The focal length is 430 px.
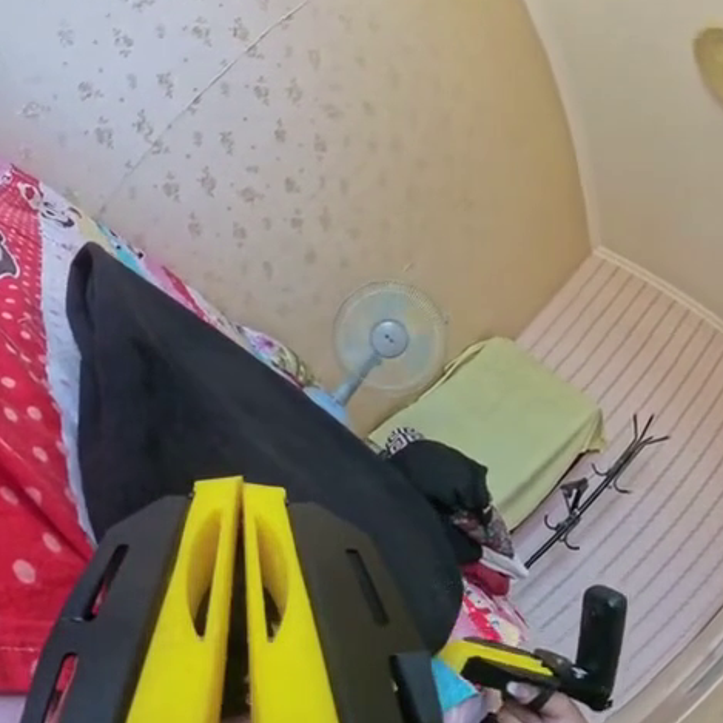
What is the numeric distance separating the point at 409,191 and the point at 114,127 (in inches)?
53.82

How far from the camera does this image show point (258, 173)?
68.66 inches

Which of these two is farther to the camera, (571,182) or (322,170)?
(571,182)

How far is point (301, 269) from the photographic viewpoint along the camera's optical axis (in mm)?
2033

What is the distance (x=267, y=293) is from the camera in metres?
1.983

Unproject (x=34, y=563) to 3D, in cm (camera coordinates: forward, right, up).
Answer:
(10.5, -11.0, -6.3)

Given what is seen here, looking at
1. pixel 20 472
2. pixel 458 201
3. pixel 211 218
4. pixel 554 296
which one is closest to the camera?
pixel 20 472

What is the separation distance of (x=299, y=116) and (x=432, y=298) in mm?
1228

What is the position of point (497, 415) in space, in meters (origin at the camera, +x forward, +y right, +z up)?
(2.659, 0.839, -0.292)

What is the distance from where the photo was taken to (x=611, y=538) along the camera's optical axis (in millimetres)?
2203

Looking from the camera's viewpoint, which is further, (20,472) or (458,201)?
(458,201)

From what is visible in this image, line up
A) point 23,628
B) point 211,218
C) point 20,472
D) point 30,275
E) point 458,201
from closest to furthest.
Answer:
point 23,628, point 20,472, point 30,275, point 211,218, point 458,201

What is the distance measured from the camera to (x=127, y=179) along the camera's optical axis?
56.49 inches

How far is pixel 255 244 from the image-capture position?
1860mm

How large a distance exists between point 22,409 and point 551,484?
2.719 meters

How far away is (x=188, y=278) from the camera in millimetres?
1732

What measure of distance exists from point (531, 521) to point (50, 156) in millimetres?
2919

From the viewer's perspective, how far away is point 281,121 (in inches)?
67.28

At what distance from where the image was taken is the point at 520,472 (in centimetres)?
243.1

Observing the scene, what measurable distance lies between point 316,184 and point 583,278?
2.329m

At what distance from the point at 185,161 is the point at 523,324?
250.3cm

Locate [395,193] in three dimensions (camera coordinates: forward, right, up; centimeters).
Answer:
(215.8, 19.5, 83.0)

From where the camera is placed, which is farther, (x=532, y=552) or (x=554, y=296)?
(x=554, y=296)
